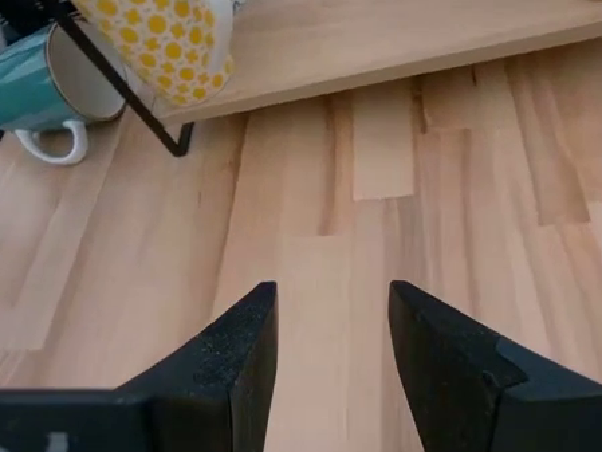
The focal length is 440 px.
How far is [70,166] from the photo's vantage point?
1.384 feet

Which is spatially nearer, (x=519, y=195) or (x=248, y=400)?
(x=248, y=400)

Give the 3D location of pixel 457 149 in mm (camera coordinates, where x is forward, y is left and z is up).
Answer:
(298, -107, 52)

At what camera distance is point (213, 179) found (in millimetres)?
354

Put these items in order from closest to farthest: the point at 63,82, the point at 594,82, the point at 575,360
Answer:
the point at 575,360
the point at 594,82
the point at 63,82

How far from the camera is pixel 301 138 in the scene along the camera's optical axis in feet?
1.139

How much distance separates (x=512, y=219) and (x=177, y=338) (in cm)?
22.5

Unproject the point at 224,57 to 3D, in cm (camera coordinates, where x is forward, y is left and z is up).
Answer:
(31.7, 5.6, 12.4)

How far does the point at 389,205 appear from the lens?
0.958ft

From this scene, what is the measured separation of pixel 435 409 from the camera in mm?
80

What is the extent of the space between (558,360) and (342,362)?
0.361 feet

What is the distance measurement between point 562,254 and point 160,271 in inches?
10.36

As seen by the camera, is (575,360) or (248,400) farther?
(575,360)

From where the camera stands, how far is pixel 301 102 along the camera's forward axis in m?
0.368

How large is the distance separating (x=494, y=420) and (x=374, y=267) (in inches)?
8.37

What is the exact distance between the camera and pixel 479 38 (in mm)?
282

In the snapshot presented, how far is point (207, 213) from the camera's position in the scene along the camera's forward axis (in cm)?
33.7

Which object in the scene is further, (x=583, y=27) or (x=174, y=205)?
(x=174, y=205)

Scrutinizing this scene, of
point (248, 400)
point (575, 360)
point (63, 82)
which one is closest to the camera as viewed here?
point (248, 400)

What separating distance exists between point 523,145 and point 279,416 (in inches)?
8.96

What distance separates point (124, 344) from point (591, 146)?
33.1cm

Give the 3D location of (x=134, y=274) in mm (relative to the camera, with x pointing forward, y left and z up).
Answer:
(328, 126, -37)

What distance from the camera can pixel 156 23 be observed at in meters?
0.267
